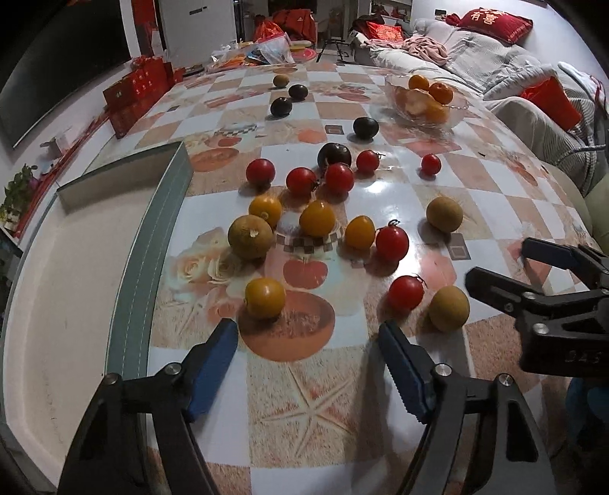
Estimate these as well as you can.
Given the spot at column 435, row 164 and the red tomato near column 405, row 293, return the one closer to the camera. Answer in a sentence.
The spot at column 435, row 164 and the red tomato near column 405, row 293 differ in depth, and the closer of them is the red tomato near column 405, row 293.
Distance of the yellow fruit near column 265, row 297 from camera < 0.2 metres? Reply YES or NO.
YES.
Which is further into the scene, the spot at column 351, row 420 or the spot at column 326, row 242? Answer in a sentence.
Between the spot at column 351, row 420 and the spot at column 326, row 242, the more distant from the lens is the spot at column 326, row 242.
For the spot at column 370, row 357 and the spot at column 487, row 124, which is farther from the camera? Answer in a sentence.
Given the spot at column 370, row 357 and the spot at column 487, row 124, the farther one from the lens is the spot at column 487, row 124.
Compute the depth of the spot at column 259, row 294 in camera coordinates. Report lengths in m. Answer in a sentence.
The camera depth at the spot at column 259, row 294 is 0.111 metres.
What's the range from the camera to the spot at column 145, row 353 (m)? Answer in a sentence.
From the lens, the spot at column 145, row 353 is about 0.104 metres away.
